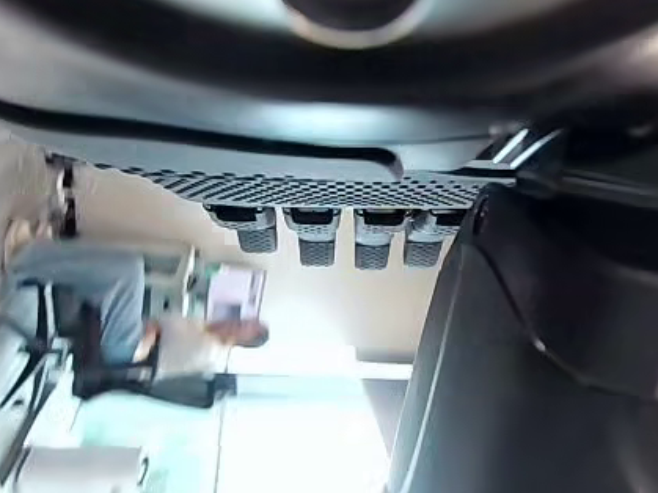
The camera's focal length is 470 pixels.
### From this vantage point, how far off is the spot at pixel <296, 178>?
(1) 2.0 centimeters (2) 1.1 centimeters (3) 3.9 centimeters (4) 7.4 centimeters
(4) 7.4 centimeters

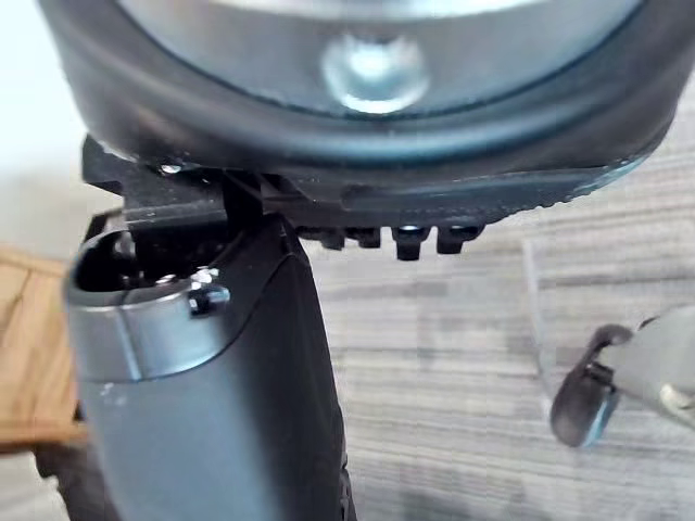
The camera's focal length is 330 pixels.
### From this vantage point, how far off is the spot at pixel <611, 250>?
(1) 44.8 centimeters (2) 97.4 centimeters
(1) 44.8 centimeters

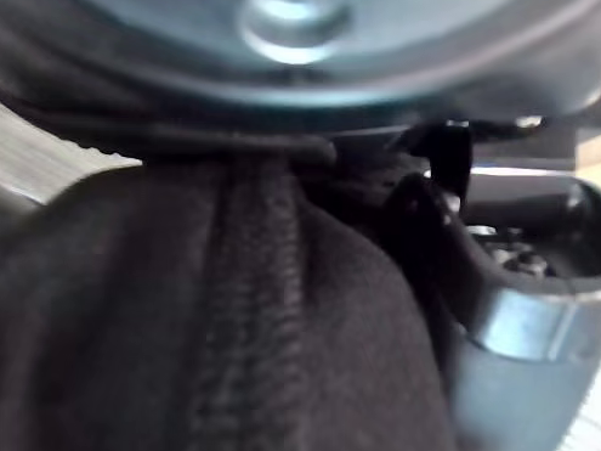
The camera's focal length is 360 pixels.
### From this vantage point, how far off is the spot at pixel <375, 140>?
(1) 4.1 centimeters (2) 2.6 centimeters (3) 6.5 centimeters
(3) 6.5 centimeters

